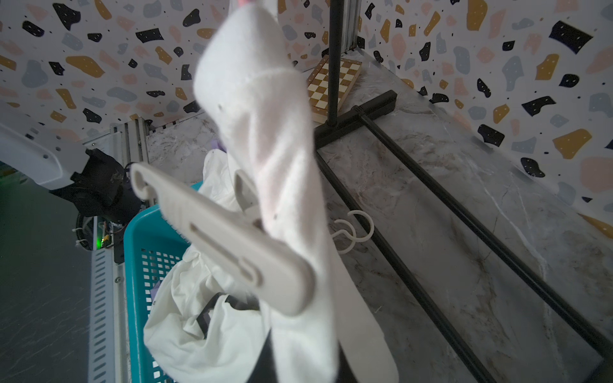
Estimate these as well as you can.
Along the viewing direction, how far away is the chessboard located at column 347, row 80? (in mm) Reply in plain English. I'd estimate 601 millimeters.
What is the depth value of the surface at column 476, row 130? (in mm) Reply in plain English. It's roughly 524 millimeters from the lens.
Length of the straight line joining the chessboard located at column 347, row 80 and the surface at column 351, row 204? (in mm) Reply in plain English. It's about 362 millimeters.
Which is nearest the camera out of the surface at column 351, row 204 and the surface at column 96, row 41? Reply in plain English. Going with the surface at column 351, row 204.
